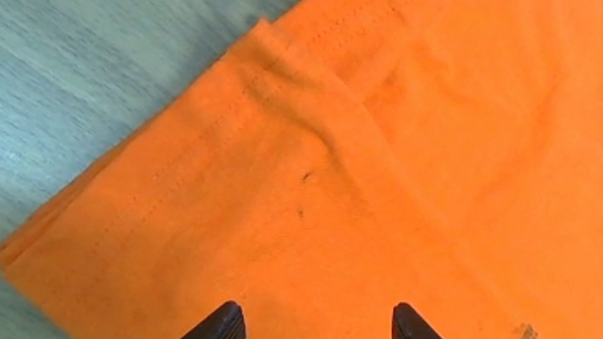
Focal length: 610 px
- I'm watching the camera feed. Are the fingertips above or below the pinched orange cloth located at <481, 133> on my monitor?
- below
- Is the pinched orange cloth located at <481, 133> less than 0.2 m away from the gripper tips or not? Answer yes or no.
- yes
